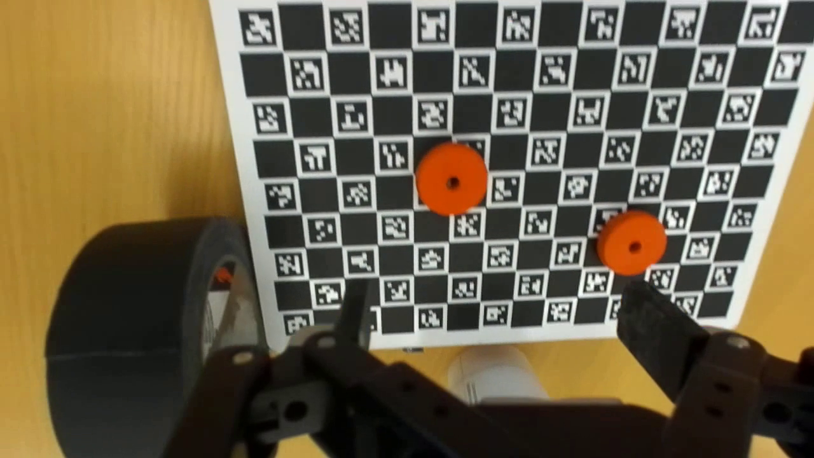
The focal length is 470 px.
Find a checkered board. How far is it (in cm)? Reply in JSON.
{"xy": [628, 104], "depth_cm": 23.7}
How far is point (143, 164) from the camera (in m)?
0.24
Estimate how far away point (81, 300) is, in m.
0.17
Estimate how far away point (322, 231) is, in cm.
25.4
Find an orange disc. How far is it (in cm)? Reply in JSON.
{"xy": [450, 172], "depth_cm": 23.5}
